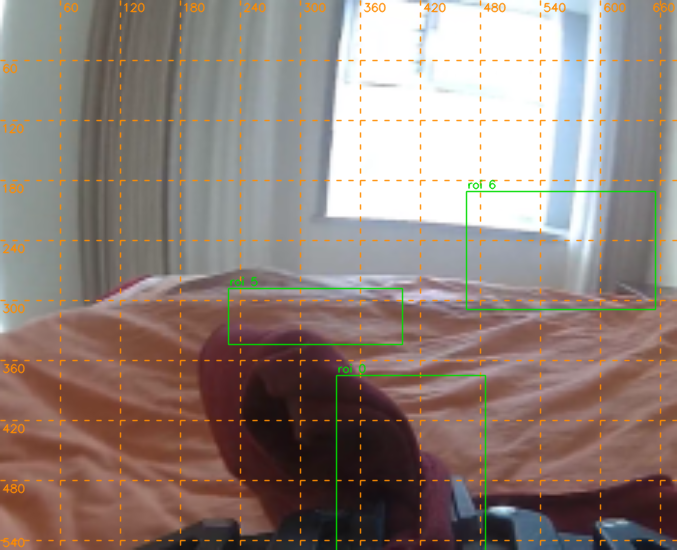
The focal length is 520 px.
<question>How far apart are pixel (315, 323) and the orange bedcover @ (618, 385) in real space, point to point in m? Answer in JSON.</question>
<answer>{"result_m": 0.41}</answer>
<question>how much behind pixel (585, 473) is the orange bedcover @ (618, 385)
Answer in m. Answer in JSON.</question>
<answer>{"result_m": 0.18}</answer>
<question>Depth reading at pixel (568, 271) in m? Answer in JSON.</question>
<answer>{"result_m": 2.76}</answer>
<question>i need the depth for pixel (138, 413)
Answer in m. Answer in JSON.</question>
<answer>{"result_m": 0.48}</answer>
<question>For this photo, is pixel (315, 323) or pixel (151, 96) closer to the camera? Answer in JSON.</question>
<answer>{"result": "pixel (315, 323)"}</answer>
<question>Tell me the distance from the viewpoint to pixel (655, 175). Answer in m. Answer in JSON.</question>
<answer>{"result_m": 2.50}</answer>
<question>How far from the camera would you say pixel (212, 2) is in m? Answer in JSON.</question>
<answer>{"result_m": 2.53}</answer>
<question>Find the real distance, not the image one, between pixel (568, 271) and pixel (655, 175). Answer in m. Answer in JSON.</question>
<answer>{"result_m": 0.78}</answer>
